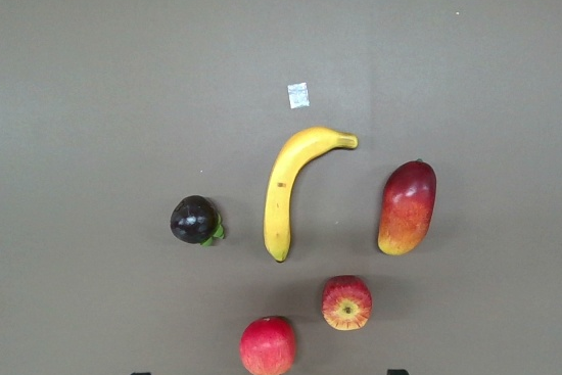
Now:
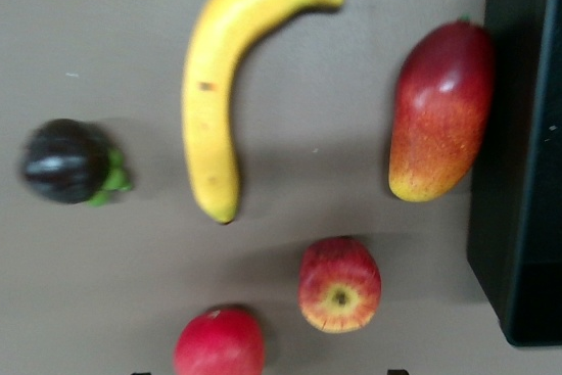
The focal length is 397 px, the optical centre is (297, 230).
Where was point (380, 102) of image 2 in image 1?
[375, 198]
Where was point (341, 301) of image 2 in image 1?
[348, 311]
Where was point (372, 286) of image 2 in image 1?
[366, 302]
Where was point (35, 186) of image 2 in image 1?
[178, 231]
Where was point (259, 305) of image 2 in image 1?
[293, 318]
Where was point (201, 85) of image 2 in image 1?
[279, 184]
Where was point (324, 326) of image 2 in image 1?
[337, 326]
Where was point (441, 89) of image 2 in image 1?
[406, 194]
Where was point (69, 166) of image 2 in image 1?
[199, 221]
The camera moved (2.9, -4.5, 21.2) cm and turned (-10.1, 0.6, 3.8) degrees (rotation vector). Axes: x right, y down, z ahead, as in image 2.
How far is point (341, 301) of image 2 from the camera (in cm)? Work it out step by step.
Match in image 1: (348, 311)
Lens distortion: small
Without the rotation = (348, 311) rotated by (10.1, -0.6, -3.8) degrees = (346, 237)
Shift in y = 237 - 301 = -64 px
Pixels from centre = 237 - 230 = 7 px
Depth = (focal length * move down - pixels from centre * move ahead) / shift = (397 * (-4.5) - 7 * 21.2) / (-64) = (-1786.5 - 148.4) / (-64) = -1934.9 / (-64) = 30.2 cm
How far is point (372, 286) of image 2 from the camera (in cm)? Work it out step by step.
Match in image 1: (366, 302)
Lens distortion: small
Without the rotation = (366, 302) rotated by (10.1, -0.6, -3.8) degrees = (363, 227)
Shift in y = 227 - 286 = -59 px
Pixels from centre = 227 - 230 = -3 px
Depth = (focal length * move down - pixels from centre * move ahead) / shift = (397 * (-4.5) - (-3) * 21.2) / (-59) = (-1786.5 - (-63.6)) / (-59) = -1722.9 / (-59) = 29.2 cm
